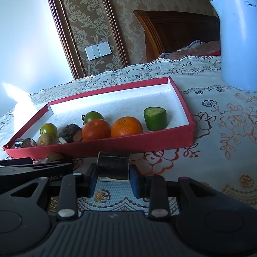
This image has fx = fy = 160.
Could you estimate how far the dark cane segment at (113,169) is from the camera? Reply in plain English.
13.5cm or so.
Report the point-to-point distance between pixel (236,145) and the dark cane segment at (113,169). Reply in plain English.
About 15.6cm, straight-line.
Camera-to-pixel (185,33) range? Reply in plain English.
About 127.1cm from the camera.
What's the 3D distance pixel (53,32) to pixel (159,31)? Reply in plain English.
Just about 79.6cm.
What's the depth to pixel (236,145)? Reply in plain English.
Close to 16.8cm.
